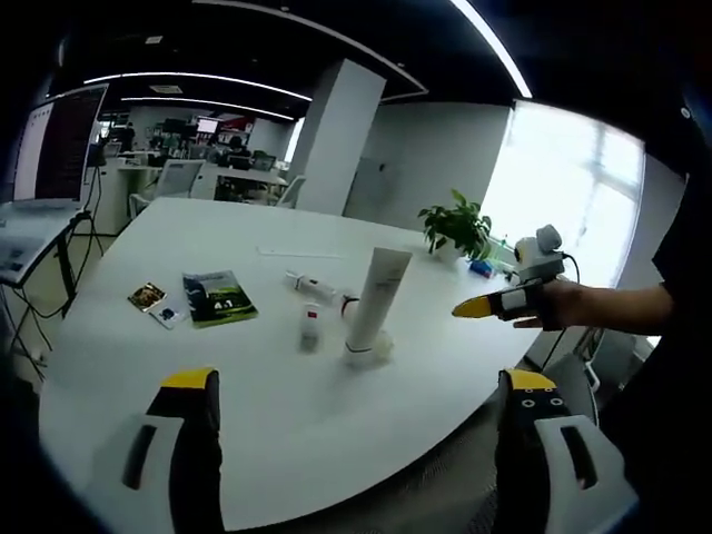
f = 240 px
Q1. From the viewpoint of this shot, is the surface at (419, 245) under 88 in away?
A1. Yes

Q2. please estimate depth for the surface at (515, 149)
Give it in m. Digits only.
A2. 2.004

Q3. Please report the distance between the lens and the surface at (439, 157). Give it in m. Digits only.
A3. 2.796

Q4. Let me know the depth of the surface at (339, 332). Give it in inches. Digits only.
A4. 16.2

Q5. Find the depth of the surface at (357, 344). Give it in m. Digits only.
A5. 0.325

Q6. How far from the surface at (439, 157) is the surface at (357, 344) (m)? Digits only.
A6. 3.126

